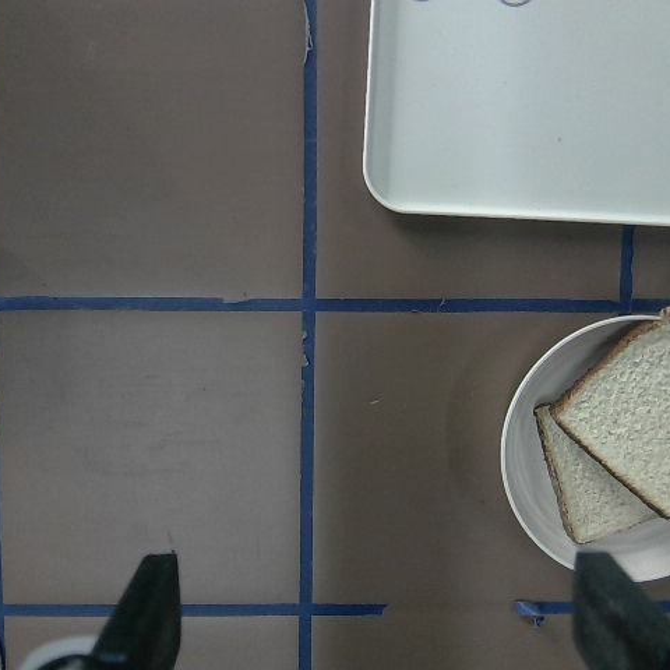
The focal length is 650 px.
<question>Pulling the plate near (659, 547) to centre it in the picture: is the trailing edge its left or right side?</question>
<answer>right</answer>
<question>If this photo were rotated 90 degrees counterclockwise, would the plate near (659, 547) end up nearer the top or bottom?</question>
<answer>top</answer>
